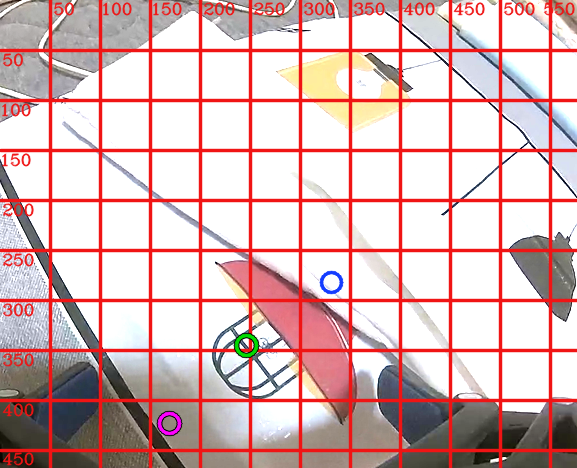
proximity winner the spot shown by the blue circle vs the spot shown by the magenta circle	the spot shown by the magenta circle
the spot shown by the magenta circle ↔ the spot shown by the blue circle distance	3.5in
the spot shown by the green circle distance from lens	6.3in
